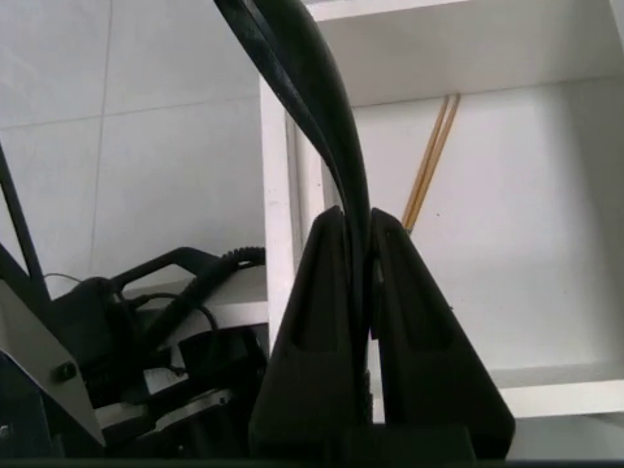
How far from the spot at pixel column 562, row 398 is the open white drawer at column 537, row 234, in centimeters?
approx. 19.1 centimeters
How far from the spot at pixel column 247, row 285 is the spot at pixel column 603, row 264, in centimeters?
approx. 42.0 centimeters
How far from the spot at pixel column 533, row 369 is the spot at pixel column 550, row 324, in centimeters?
approx. 4.5 centimeters
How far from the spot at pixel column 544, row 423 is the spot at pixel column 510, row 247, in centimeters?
approx. 19.0 centimeters
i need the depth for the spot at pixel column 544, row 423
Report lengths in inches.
approx. 16.7 inches
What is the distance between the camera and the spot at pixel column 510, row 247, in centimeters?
approx. 39.8 centimeters
